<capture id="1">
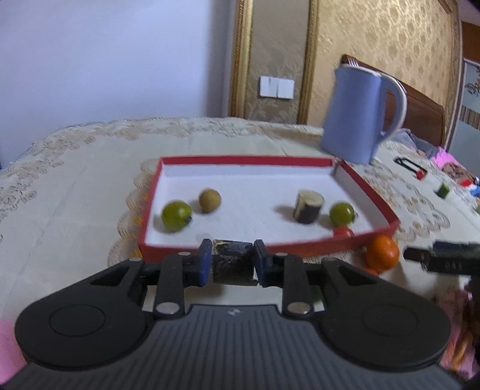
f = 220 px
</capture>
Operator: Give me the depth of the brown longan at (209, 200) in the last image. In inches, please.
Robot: 10.3
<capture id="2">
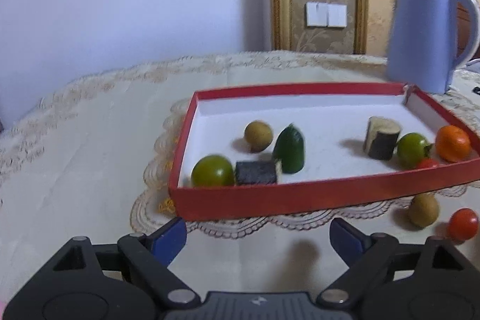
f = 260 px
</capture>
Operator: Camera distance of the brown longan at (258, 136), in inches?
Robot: 9.5
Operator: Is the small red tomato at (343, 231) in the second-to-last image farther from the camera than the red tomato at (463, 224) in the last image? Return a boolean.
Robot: True
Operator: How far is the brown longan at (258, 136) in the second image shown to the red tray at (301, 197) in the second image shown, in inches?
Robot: 3.4
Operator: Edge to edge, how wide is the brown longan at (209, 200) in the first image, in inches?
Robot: 1.1
